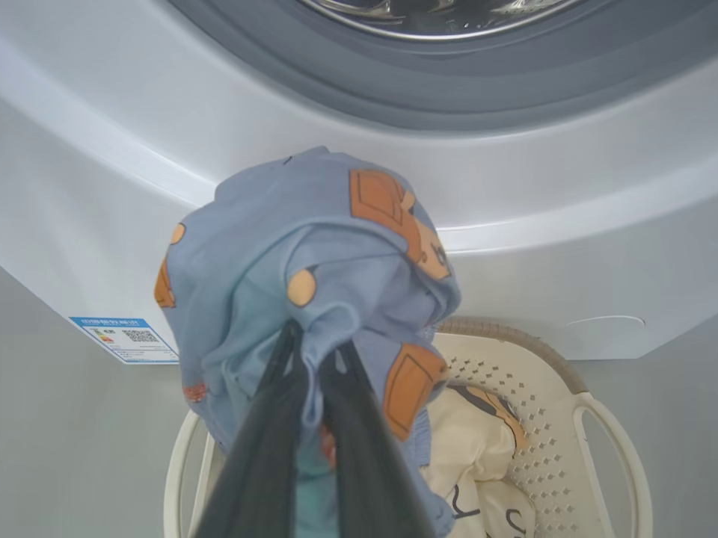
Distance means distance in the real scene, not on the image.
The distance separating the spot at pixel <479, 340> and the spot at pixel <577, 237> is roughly 11.6 centimetres.
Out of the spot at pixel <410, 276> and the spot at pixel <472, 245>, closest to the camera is the spot at pixel <410, 276>.
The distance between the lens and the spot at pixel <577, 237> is 23.8 centimetres.
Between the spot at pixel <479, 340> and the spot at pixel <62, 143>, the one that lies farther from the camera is the spot at pixel <479, 340>.
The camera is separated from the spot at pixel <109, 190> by 17.5 centimetres.
